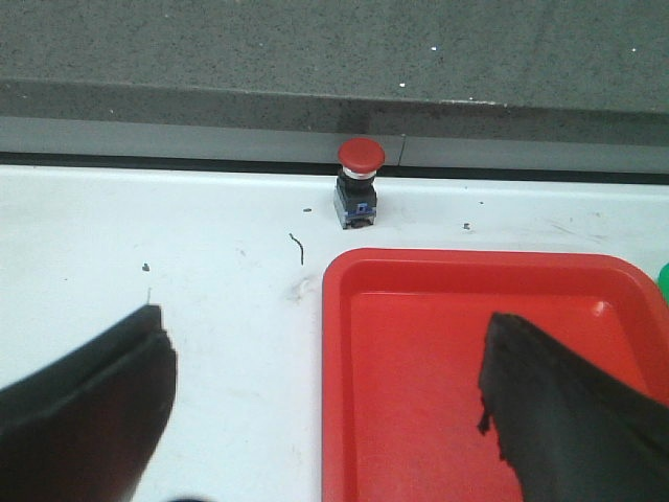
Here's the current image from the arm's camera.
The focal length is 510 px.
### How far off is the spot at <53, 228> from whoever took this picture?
~17.3 in

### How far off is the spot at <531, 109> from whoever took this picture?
~17.3 in

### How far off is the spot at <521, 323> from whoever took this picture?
~3.8 in

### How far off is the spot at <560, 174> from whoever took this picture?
~20.6 in

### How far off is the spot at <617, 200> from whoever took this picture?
~19.9 in

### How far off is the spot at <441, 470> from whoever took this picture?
~13.0 in

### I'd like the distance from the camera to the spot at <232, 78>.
~17.0 in

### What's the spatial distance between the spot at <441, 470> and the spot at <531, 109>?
~11.6 in

